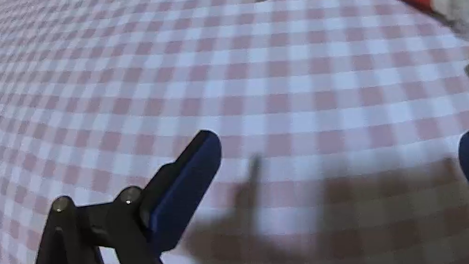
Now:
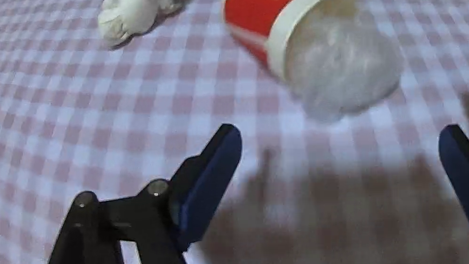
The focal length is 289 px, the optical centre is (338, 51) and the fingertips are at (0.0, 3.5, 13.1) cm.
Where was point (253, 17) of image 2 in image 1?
out of view
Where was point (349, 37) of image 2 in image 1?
out of view
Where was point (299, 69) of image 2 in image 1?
out of view
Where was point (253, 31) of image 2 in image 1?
out of view
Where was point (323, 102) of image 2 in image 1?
out of view
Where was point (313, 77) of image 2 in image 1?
[468, 2]
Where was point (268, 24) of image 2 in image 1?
out of view
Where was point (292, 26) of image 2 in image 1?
out of view
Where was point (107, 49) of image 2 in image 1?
[251, 2]
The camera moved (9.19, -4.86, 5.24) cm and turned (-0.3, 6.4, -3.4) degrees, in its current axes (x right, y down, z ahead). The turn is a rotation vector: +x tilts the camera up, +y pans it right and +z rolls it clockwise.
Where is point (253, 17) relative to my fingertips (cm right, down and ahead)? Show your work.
In image 1: out of view, so can't triangulate
Depth by eye: about 17.2 cm
Right of the camera: about -5.2 cm
Down from the camera: about -2.1 cm
Offset = (right, down, depth) - fingertips = (-5.2, -2.1, 17.2) - (0.0, 3.5, 13.1) = (-5.2, -5.6, 4.1) cm
Between the fingers? no
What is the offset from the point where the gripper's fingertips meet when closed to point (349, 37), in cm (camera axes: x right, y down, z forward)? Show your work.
In image 1: out of view, so can't triangulate
Depth by eye: about 16.0 cm
Right of the camera = (x - centre x) * depth / focal length = (349 - 338) * 16.0 / 289 = 0.6 cm
Down from the camera = (y - centre y) * depth / focal length = (37 - 51) * 16.0 / 289 = -0.8 cm
Offset = (right, down, depth) - fingertips = (0.6, -0.8, 16.0) - (0.0, 3.5, 13.1) = (0.6, -4.3, 2.9) cm
Between the fingers? no
